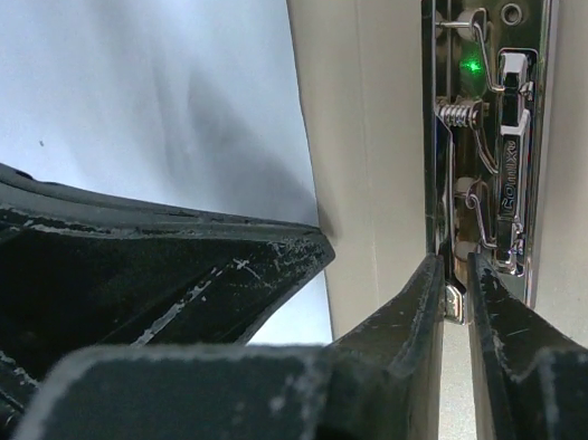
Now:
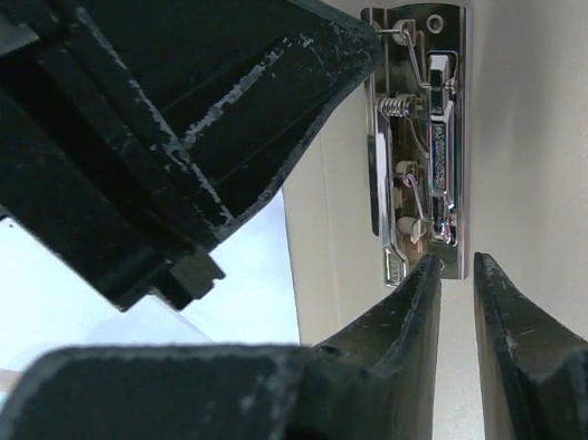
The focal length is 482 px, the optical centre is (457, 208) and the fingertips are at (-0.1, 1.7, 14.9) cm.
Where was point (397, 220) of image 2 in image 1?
[455, 245]
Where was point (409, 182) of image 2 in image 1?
[472, 203]
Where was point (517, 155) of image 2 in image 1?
out of view
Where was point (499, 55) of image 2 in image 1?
out of view
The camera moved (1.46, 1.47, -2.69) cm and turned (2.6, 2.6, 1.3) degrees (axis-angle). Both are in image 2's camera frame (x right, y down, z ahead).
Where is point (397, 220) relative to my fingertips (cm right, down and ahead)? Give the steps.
Match in image 1: (455, 245)
Lens distortion: small
Corrected for the turn = (455, 245) rotated by (-2.6, -2.6, -1.3) degrees = (434, 267)
Shift in y = 267 - 220 = 47 px
Pixels from centre = 267 - 208 = 59 px
Depth = (focal length * move down - pixels from centre * move ahead) / shift = (482 * 1.47 - 59 * (-2.69)) / 47 = (708.54 - (-158.71)) / 47 = 867.25 / 47 = 18.5 cm
Right of the camera = (x - centre x) * depth / focal length = (397 - 457) * 18.5 / 482 = -2.3 cm
Down from the camera = (y - centre y) * depth / focal length = (220 - 208) * 18.5 / 482 = 0.5 cm
From the fingertips = (right, down, depth) - fingertips = (-2.3, 0.5, 18.5) - (-0.1, 1.7, 14.9) = (-2.2, -1.2, 3.6) cm
Between the fingers? no
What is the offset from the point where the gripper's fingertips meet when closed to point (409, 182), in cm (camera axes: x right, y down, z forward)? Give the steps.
Match in image 1: (472, 203)
Lens distortion: small
Corrected for the turn = (472, 203) rotated by (-2.6, -2.6, -1.3) degrees = (450, 225)
Shift in y = 225 - 182 = 43 px
Pixels from centre = 225 - 208 = 17 px
Depth = (focal length * move down - pixels from centre * move ahead) / shift = (482 * 1.47 - 17 * (-2.69)) / 43 = (708.54 - (-45.73)) / 43 = 754.27 / 43 = 17.5 cm
Right of the camera = (x - centre x) * depth / focal length = (409 - 457) * 17.5 / 482 = -1.7 cm
Down from the camera = (y - centre y) * depth / focal length = (182 - 208) * 17.5 / 482 = -0.9 cm
From the fingertips = (right, down, depth) - fingertips = (-1.7, -0.9, 17.5) - (-0.1, 1.7, 14.9) = (-1.6, -2.6, 2.6) cm
Between the fingers? no
